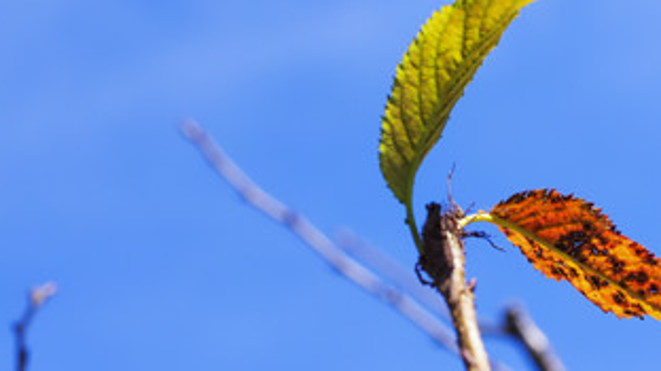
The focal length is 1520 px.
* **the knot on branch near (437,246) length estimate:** 0.7 in
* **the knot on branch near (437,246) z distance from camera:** 12.3 in
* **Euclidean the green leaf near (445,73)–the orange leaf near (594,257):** 2.5 in
